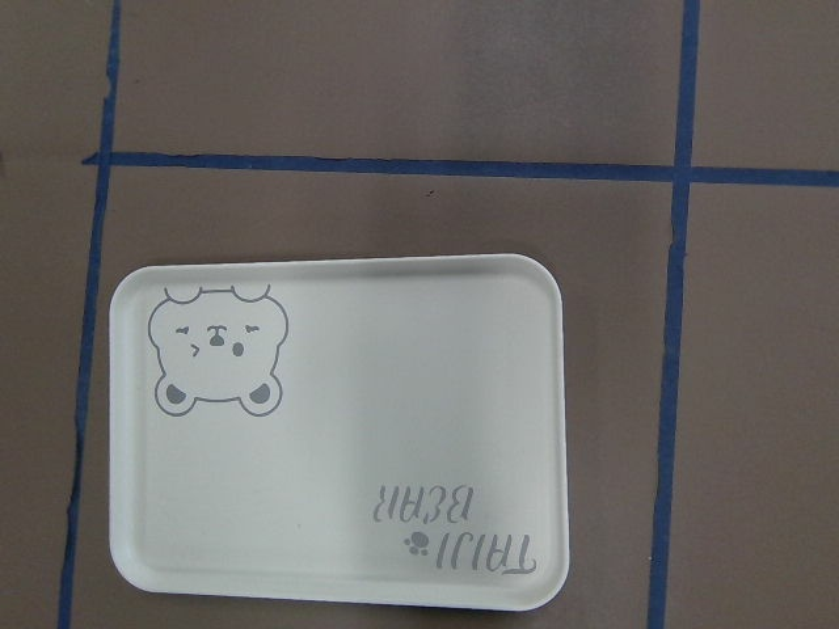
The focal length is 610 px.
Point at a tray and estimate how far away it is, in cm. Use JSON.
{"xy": [338, 429], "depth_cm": 40.9}
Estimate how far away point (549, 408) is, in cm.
38.8
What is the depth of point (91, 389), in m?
0.439
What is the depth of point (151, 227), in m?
0.437
